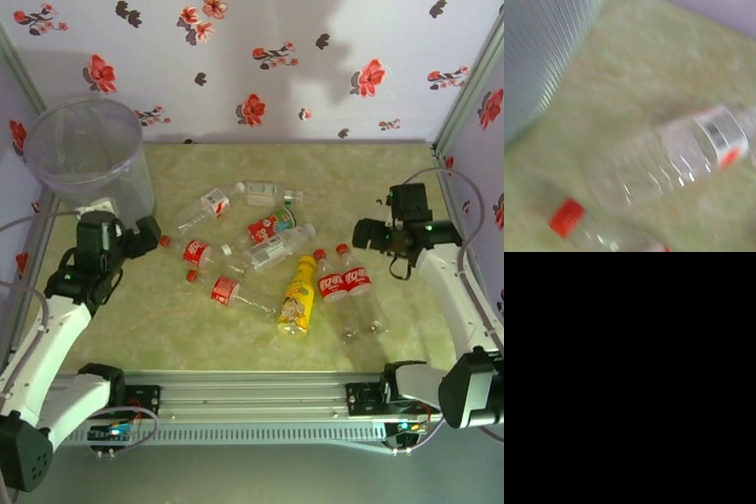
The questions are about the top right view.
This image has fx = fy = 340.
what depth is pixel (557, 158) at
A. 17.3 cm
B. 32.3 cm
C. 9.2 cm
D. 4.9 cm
B
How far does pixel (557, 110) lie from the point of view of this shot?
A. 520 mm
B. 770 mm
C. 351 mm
C
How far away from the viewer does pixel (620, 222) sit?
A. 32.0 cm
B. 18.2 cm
A
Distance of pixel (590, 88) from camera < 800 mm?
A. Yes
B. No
A
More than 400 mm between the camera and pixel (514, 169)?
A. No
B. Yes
A
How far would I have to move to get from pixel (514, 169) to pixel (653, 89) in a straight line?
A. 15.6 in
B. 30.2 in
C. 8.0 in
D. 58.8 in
C
